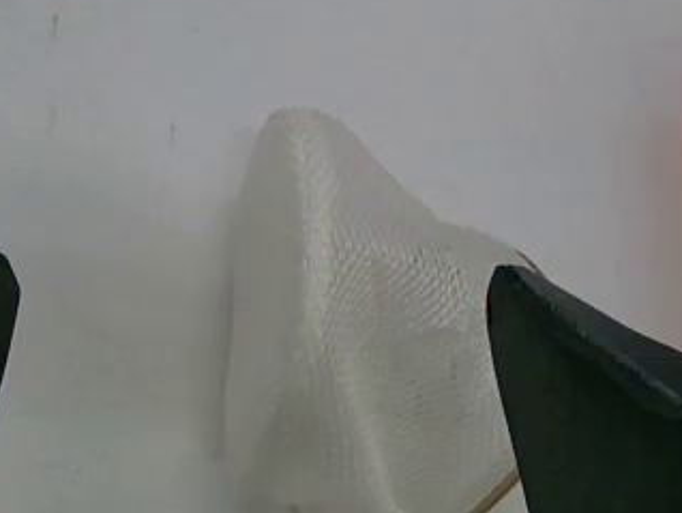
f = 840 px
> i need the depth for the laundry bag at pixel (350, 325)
12.1 inches
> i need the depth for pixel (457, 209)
20.7 inches
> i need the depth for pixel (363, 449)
13.1 inches
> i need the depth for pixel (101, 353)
15.9 inches
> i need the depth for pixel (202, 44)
18.7 inches
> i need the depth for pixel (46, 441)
15.0 inches
